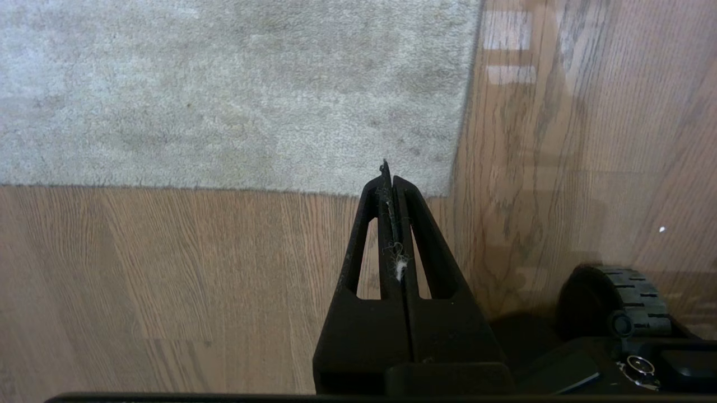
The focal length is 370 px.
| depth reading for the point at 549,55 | 16.6 inches |
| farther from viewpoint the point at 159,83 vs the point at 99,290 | the point at 99,290 |
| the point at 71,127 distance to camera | 18.3 inches |
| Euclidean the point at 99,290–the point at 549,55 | 29.1 inches |
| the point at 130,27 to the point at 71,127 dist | 6.3 inches |
